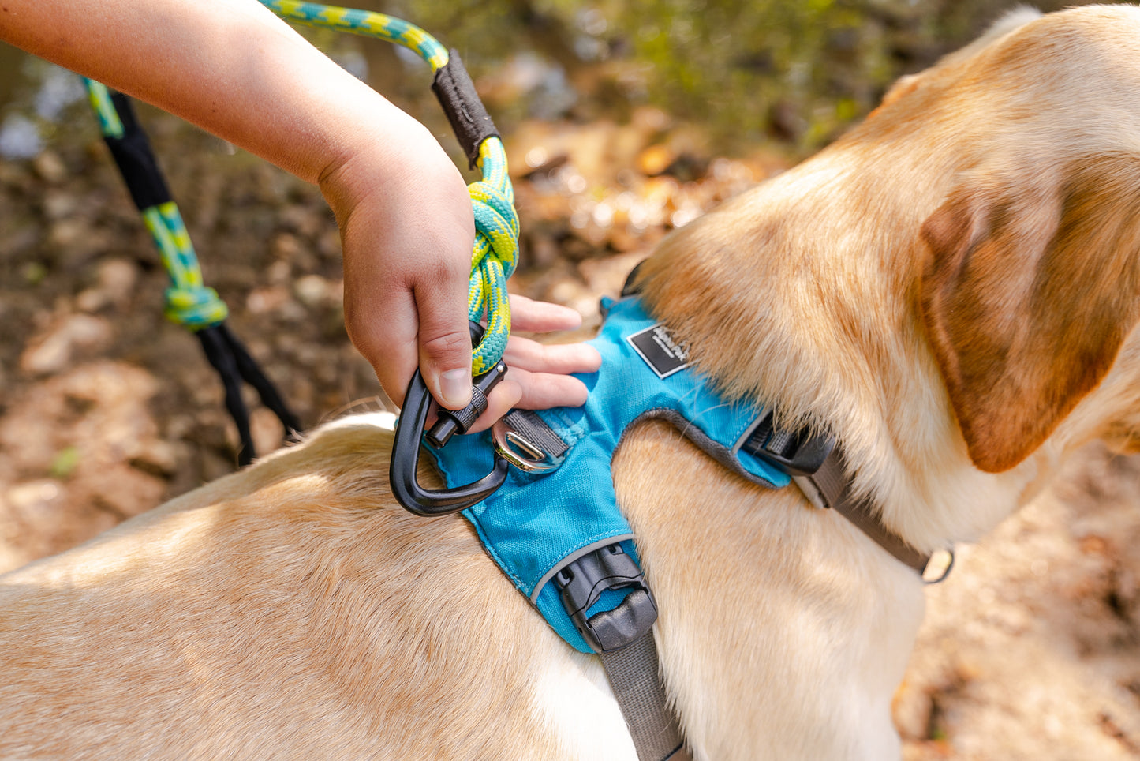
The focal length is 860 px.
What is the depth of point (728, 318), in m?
0.396
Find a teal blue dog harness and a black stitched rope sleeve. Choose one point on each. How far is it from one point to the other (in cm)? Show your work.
Teal blue dog harness: at (592, 442), depth ≈ 38.5 cm
Black stitched rope sleeve: at (463, 106), depth ≈ 39.7 cm
Offset in the image plane ≈ 16.4 cm
Depth offset = 39.7 - 38.5 = 1.2 cm
Distance = √(offset in the image plane² + depth offset²) = √(16.4² + 1.2²) = 16.4 cm
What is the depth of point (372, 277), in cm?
33.1
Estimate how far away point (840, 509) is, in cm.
39.4
